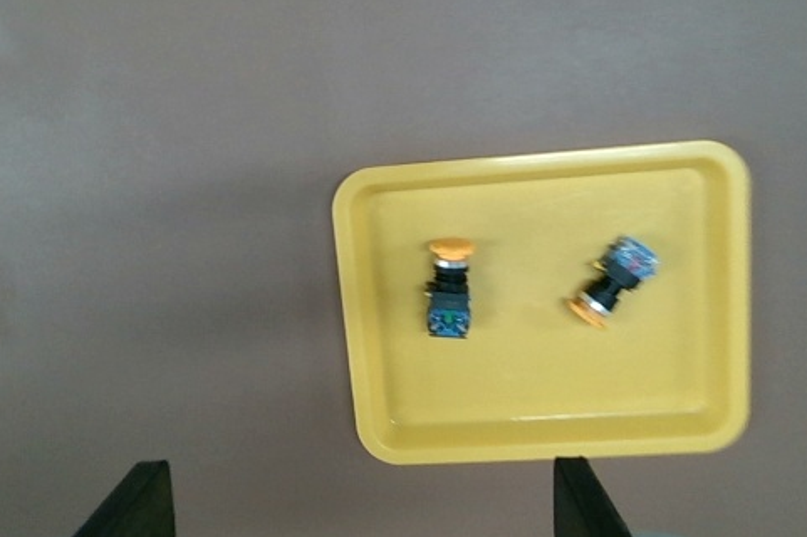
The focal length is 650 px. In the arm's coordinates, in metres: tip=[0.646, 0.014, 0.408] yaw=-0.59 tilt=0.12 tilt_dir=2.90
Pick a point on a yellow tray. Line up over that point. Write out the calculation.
Yellow tray: at (537, 438)
Going straight down, the gripper lands at: (441, 229)
Offset right in the picture ~ 0.084 m
Offset up in the picture ~ -0.182 m
Picture right, in the arm's axes = (cos(yaw), sin(yaw)) = (cos(-0.59), sin(-0.59)) = (0.831, -0.556)
Picture up, in the arm's axes = (-sin(yaw), cos(yaw)) = (0.556, 0.831)
Move = offset right * picture right + offset up * picture up = 0.084 * (0.831, -0.556) + (-0.182) * (0.556, 0.831) = (-0.031, -0.198) m
Target = tip + move = (0.646, 0.014) + (-0.031, -0.198) = (0.615, -0.184) m
Length of the move = sqrt((-0.031)**2 + (-0.198)**2) = 0.200 m
Lined up before moving (within 0.02 m)? 0.200 >= 0.02, so no
